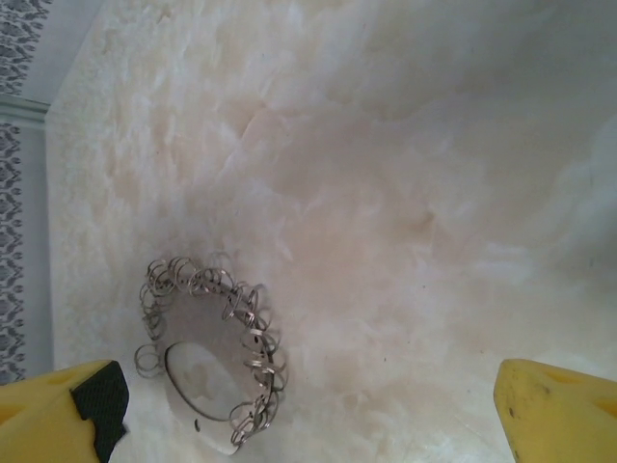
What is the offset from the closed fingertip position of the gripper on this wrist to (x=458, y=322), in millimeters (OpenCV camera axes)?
(56, -2, 50)

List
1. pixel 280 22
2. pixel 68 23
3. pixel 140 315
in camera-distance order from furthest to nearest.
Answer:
pixel 68 23
pixel 140 315
pixel 280 22

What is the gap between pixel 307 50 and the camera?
202 mm

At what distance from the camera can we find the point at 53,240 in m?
0.647

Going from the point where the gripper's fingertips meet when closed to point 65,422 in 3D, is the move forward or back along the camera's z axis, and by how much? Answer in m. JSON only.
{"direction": "back", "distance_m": 0.021}

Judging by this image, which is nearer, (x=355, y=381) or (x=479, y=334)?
(x=479, y=334)

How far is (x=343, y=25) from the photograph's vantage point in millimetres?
184

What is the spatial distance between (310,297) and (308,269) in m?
0.015

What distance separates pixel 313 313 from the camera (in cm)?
19.9

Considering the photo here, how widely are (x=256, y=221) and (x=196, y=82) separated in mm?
133

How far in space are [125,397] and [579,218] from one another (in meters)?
0.140

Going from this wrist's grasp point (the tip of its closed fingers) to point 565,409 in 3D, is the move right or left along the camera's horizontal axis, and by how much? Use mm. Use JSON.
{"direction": "right", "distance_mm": 47}

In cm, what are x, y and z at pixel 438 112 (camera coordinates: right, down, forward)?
(5.1, -4.9, 15.0)

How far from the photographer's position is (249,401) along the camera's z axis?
9.40 inches

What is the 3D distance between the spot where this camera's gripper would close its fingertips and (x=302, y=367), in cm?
11.7

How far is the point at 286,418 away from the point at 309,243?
10.1 cm

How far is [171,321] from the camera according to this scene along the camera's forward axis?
1.039 feet

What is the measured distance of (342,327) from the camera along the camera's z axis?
0.606 feet

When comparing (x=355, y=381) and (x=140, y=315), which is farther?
(x=140, y=315)

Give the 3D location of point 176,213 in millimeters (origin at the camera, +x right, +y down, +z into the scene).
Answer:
(-108, -18, 311)

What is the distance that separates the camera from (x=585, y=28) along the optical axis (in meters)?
0.115

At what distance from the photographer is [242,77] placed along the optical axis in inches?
9.63

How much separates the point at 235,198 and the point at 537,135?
17.7 centimetres

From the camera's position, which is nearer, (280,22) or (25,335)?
(280,22)

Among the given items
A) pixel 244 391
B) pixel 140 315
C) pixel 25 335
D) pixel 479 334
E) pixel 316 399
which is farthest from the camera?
pixel 25 335

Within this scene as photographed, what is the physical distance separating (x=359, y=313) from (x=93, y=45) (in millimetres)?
510

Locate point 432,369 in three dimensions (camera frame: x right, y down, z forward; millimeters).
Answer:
(50, 54, 151)
